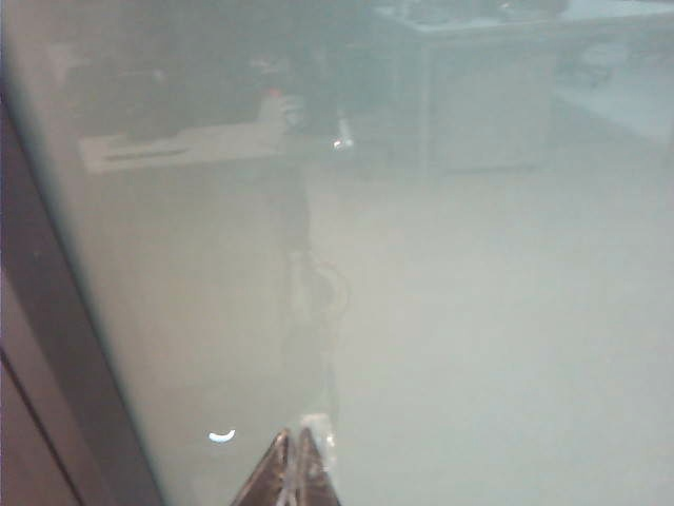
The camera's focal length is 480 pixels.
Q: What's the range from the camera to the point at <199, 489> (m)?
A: The camera is 0.465m from the point at <199, 489>.
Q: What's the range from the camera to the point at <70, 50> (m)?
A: The camera is 0.277m from the point at <70, 50>.
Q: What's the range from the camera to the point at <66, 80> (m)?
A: The camera is 0.285m from the point at <66, 80>.
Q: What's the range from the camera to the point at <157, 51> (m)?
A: The camera is 0.278m from the point at <157, 51>.
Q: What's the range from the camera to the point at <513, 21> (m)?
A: The camera is 0.277m from the point at <513, 21>.
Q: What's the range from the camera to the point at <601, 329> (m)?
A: The camera is 0.385m from the point at <601, 329>.
